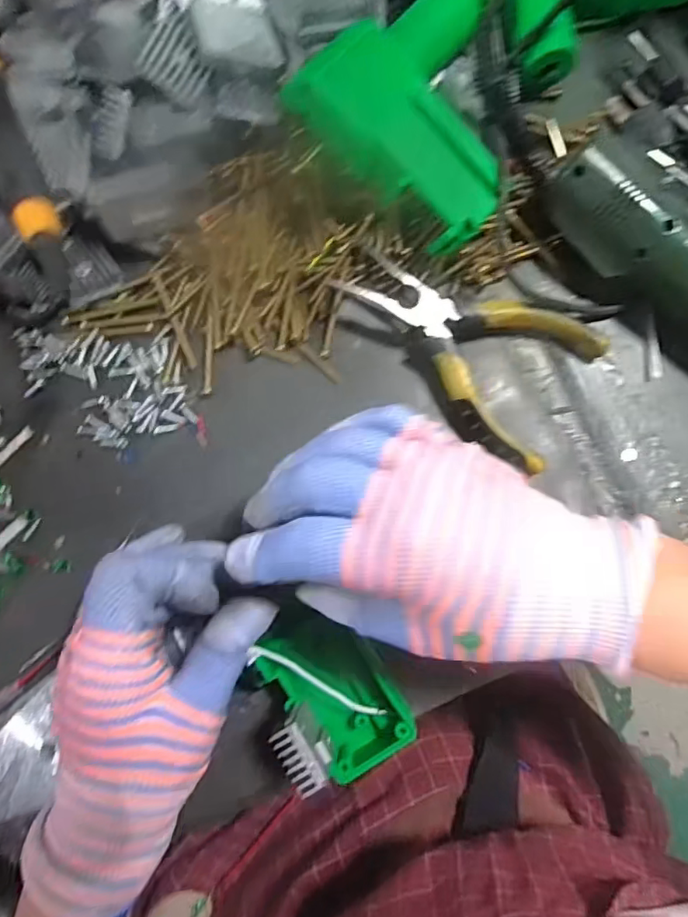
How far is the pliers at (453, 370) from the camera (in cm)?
30.6
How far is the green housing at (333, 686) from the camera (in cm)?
28.3
